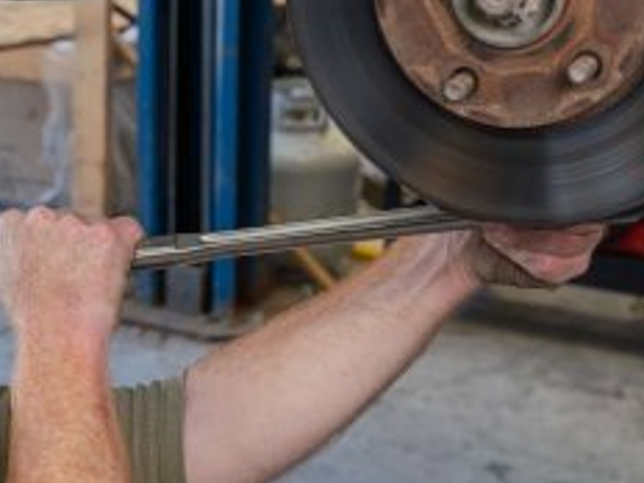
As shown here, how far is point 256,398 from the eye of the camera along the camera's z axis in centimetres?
136

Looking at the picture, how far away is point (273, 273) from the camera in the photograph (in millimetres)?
4214

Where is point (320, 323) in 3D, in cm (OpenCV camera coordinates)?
(0, 8, 137)

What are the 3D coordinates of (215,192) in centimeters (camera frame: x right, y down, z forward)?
(-28, -13, 383)

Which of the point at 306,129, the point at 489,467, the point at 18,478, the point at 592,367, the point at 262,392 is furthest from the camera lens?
the point at 306,129

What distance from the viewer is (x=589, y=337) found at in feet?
12.9

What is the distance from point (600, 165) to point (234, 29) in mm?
2670

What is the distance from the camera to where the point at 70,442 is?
105 centimetres

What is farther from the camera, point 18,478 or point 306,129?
point 306,129

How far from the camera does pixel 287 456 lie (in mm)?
1367

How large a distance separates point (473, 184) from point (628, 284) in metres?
2.60

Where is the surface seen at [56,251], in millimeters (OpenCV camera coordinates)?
(-202, 7, 1117)

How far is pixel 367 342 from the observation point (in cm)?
136

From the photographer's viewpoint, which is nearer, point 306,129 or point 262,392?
point 262,392

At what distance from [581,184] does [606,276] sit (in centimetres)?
260

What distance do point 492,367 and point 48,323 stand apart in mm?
2686

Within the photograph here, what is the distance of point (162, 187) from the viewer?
12.7 ft

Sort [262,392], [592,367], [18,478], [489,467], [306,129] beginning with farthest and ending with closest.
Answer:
[306,129]
[592,367]
[489,467]
[262,392]
[18,478]

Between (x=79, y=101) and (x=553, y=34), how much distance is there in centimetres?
291

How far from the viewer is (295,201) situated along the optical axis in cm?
430

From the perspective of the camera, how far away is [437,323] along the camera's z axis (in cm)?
138

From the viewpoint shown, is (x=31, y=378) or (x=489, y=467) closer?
(x=31, y=378)

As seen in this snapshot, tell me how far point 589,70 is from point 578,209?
0.11 meters
